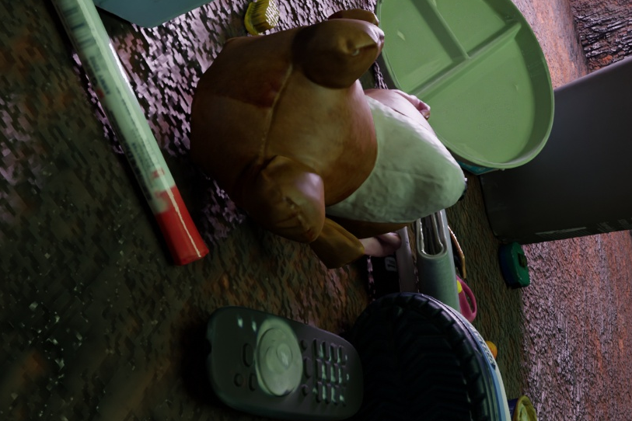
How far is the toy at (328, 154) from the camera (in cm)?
41.8
